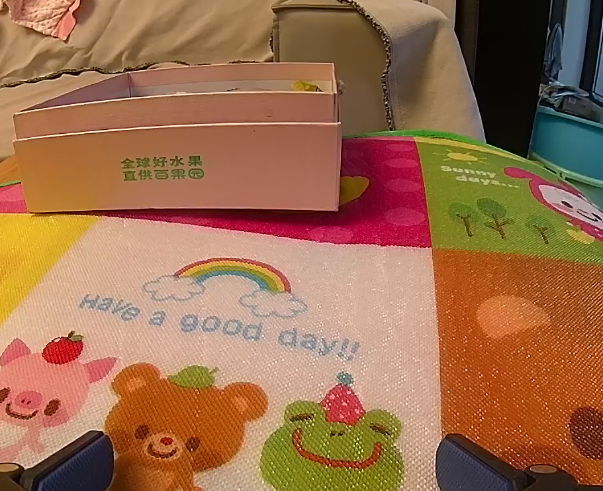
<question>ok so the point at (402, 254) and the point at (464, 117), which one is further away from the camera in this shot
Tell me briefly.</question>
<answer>I think the point at (464, 117).</answer>
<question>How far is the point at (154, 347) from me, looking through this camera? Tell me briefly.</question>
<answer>Roughly 18.8 centimetres.</answer>
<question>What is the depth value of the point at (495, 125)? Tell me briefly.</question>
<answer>121.2 centimetres.</answer>
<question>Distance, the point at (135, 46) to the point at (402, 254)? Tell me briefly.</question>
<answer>About 132.5 centimetres.</answer>
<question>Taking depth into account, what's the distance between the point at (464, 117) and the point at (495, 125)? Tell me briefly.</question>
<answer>Just about 61.1 centimetres.</answer>
